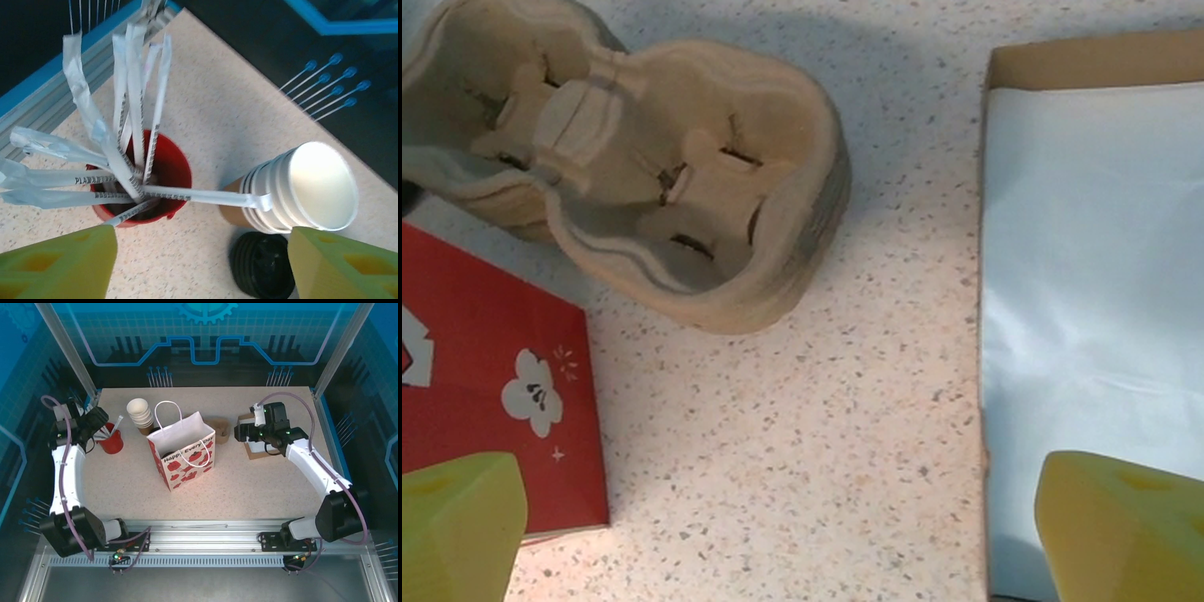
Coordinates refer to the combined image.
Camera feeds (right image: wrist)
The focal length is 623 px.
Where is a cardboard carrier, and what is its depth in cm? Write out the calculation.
Pixel: (624, 159)
Endpoints: (563, 251), (668, 41)
Size in pixels = √((668 − 563)² + (251 − 41)²) = 235 px
Real size ≈ 9.4 cm
Depth = focal length × real size / size in pixels = 623 × 9.4 / 235 = 24.9 cm
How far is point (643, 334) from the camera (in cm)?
31.5
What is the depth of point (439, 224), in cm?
37.5
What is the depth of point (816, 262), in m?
0.247
